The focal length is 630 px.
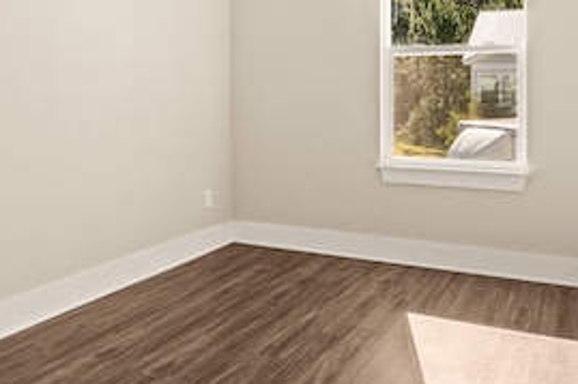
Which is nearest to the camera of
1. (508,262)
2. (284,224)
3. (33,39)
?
(33,39)

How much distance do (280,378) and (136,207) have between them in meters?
1.61

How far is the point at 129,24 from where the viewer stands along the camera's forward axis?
3.57 metres

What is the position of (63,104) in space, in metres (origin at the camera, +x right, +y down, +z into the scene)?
(-1.16, -0.46, 3.20)

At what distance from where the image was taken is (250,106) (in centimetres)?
454

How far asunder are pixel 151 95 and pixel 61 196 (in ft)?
2.89

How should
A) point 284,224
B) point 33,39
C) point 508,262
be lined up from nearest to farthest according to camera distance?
point 33,39 < point 508,262 < point 284,224

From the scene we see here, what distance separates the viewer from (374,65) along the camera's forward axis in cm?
408

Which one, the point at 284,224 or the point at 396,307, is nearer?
the point at 396,307

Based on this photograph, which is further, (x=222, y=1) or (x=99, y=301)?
(x=222, y=1)

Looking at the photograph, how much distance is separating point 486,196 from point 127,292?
216 cm

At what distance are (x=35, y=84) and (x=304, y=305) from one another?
68.9 inches

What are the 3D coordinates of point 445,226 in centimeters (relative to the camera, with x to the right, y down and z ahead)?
(98, 19, 400)

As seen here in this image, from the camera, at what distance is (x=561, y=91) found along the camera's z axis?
357 centimetres

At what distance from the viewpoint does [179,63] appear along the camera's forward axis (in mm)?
4021

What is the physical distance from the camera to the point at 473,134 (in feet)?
12.8

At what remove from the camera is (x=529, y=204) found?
3.74 metres

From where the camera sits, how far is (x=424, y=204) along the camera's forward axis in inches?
159

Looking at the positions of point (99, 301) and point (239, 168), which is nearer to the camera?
point (99, 301)

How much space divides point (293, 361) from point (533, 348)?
1.04 metres

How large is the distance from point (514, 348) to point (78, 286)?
84.8 inches

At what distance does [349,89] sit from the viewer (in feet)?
13.7

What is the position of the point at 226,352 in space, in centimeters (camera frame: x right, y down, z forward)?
(-27, 67, 282)
